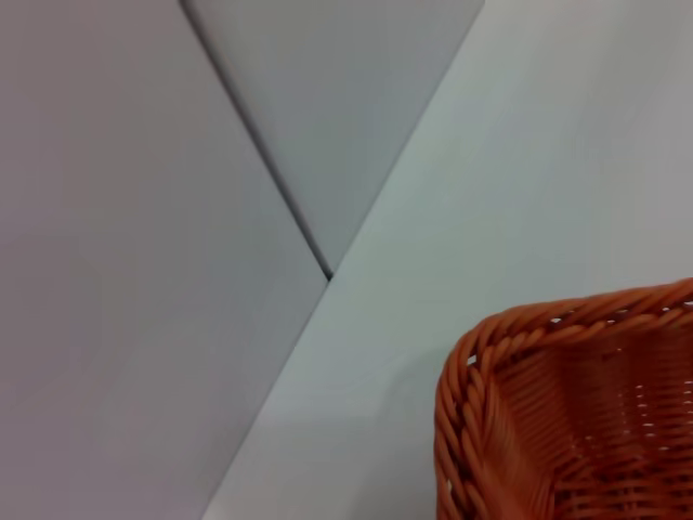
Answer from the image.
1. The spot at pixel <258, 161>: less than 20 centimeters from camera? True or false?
False.
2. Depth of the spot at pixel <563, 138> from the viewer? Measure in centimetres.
35.2 centimeters.
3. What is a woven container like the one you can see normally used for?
Holding or carrying items
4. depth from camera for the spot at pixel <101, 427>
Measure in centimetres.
22.9 centimeters.
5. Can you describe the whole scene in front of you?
A reddish-orange woven basket sits in the lower right corner, partly cut off by the edge of the view. The rest of the view is plain pale surfaces, with a dark seam between two grey panels on the left and a whitish surface beside them.
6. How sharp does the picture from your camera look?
Slightly soft and grainy
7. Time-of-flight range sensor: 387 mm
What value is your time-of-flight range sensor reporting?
My time-of-flight range sensor reads 387 mm.
